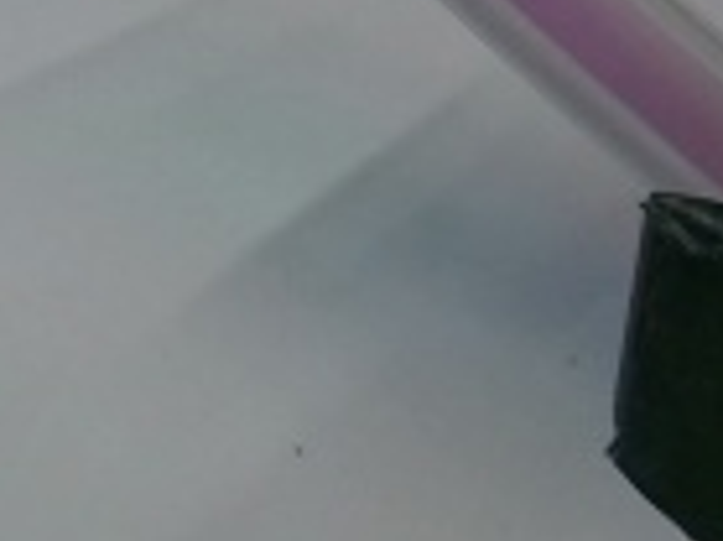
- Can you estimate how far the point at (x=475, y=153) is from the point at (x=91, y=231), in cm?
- Roughly 12.9 cm in a straight line.
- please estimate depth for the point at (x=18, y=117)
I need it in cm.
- Estimated at 33.1 cm.
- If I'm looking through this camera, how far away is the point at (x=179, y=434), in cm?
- It's 25.8 cm away.
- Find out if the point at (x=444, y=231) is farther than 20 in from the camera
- No
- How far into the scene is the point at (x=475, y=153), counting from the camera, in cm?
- It's 36.8 cm away.
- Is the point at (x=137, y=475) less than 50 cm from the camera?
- Yes
